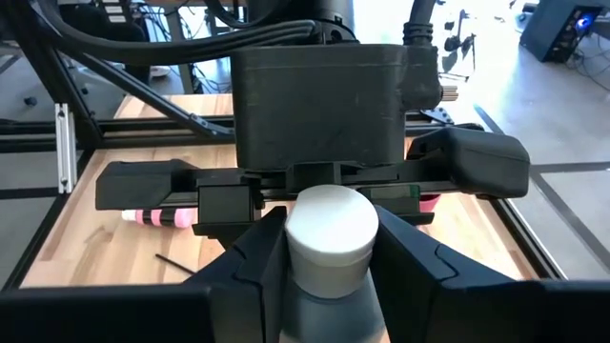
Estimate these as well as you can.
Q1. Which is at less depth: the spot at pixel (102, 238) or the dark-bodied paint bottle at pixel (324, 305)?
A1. The dark-bodied paint bottle at pixel (324, 305)

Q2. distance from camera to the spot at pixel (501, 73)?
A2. About 109.9 inches

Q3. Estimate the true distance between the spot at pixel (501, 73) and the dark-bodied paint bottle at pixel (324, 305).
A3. About 132.6 inches

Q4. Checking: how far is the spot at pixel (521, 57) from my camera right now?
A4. About 120.0 inches

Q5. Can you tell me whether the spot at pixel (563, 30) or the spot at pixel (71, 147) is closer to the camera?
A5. The spot at pixel (71, 147)

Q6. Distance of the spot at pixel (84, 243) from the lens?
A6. About 18.2 inches

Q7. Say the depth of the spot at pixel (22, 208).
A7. About 19.9 inches

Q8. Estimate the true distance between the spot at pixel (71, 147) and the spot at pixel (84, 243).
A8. About 7.3 inches

